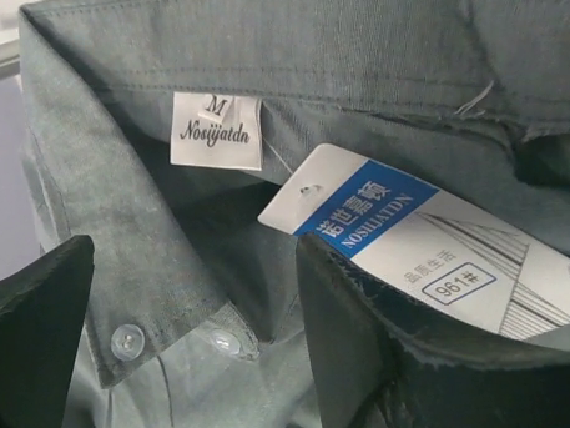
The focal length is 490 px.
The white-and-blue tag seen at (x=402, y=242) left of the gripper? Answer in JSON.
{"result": false}
